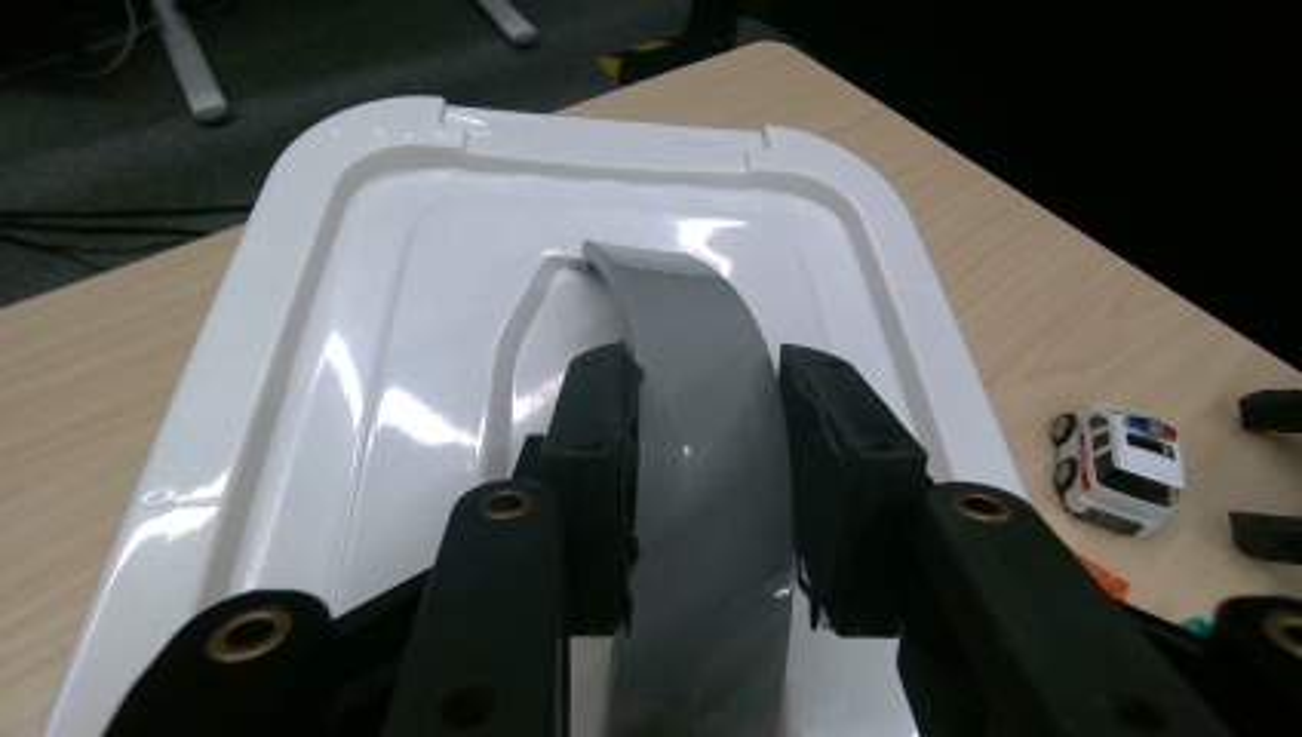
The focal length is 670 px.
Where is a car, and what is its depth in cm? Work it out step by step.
Position in the image: (1119, 468)
Endpoints: (1117, 409), (1117, 529)
Size in pixels = 529 - 409 = 120 px
Actual size ≈ 5.5 cm
Depth = focal length * actual size / size in pixels = 670 * 5.5 / 120 = 30.7 cm
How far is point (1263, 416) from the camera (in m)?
0.346
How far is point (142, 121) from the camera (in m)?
1.416
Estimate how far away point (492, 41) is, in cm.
172.7
